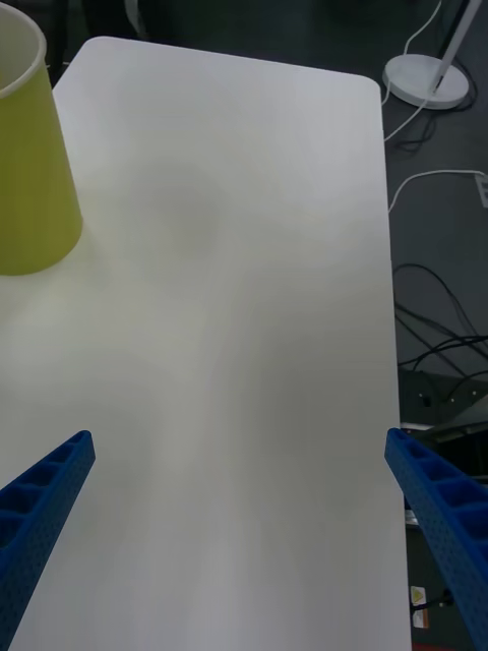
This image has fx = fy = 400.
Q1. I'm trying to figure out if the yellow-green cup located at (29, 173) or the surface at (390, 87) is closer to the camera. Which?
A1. The yellow-green cup located at (29, 173).

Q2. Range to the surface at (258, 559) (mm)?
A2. Approx. 374 mm.

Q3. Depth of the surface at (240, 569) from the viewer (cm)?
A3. Approx. 37.0 cm.

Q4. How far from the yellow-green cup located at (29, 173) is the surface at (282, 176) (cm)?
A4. Approx. 37.4 cm.

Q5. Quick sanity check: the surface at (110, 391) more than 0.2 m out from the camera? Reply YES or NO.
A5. YES.

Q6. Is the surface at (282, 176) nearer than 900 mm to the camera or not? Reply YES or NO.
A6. YES.

